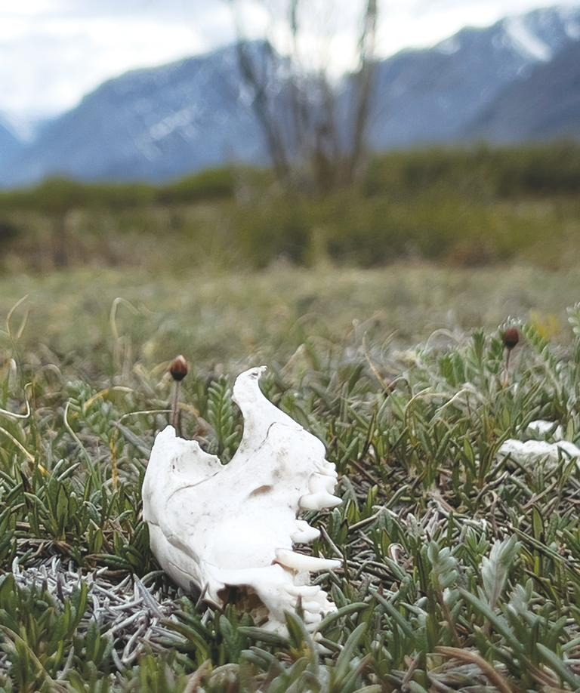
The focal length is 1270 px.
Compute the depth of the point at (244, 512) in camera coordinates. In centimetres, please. Approx. 37.5 cm
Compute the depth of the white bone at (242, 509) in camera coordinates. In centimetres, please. Approx. 37.6 cm
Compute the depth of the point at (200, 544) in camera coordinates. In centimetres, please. Approx. 37.0 cm
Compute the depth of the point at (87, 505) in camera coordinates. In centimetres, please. Approx. 43.3 cm
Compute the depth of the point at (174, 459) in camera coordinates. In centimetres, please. Approx. 39.7 cm
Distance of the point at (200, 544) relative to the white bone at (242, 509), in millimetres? Approx. 16 mm
